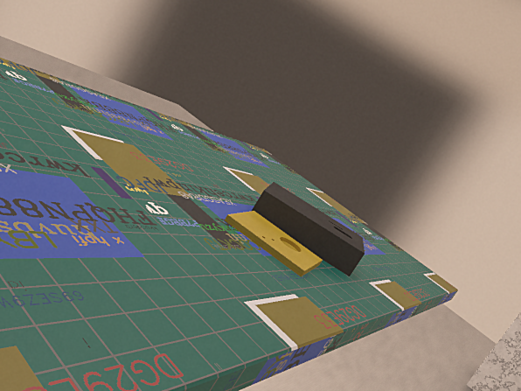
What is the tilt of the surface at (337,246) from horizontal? about 90°
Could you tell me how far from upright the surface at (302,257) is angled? about 90°
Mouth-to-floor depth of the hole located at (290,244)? about 0.5 cm
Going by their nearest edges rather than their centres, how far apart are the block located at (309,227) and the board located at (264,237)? about 0.7 cm
